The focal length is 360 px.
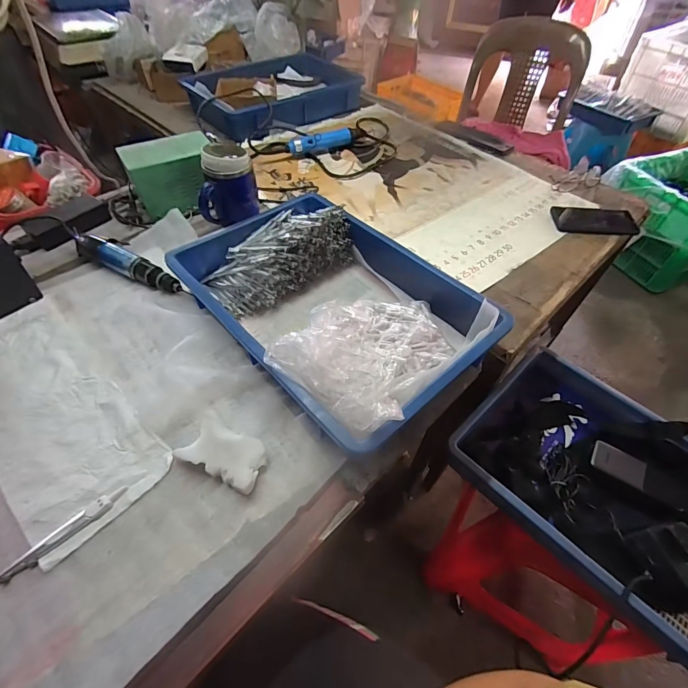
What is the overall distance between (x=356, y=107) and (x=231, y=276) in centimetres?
73.9

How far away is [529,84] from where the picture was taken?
1.304m

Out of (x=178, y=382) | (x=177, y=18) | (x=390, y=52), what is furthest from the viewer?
(x=390, y=52)

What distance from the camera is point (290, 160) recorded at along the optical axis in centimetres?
87.3

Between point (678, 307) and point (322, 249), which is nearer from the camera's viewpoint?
point (322, 249)

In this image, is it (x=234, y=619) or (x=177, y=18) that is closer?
(x=234, y=619)

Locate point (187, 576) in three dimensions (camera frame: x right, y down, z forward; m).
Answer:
(-0.149, 0.224, 0.338)

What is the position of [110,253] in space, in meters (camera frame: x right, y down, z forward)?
(-0.372, -0.141, 0.600)

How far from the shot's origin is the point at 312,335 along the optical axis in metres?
0.418

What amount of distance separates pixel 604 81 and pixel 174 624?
9.182 ft

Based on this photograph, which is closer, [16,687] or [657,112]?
[16,687]

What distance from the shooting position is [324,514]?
1.266 feet

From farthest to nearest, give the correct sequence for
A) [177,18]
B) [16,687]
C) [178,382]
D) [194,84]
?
[177,18], [194,84], [178,382], [16,687]

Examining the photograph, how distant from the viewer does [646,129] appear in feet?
5.588

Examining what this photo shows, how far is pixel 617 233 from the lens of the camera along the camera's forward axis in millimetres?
699

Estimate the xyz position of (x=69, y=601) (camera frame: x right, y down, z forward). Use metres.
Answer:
(-0.256, 0.242, 0.332)

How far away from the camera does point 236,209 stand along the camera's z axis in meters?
0.675

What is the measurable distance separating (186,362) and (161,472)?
0.150m

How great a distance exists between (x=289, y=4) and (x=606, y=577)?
1.535m

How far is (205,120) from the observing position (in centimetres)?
91.2

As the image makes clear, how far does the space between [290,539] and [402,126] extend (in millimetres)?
1013

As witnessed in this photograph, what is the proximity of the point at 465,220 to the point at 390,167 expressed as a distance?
9.66 inches

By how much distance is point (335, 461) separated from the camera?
1.384 ft
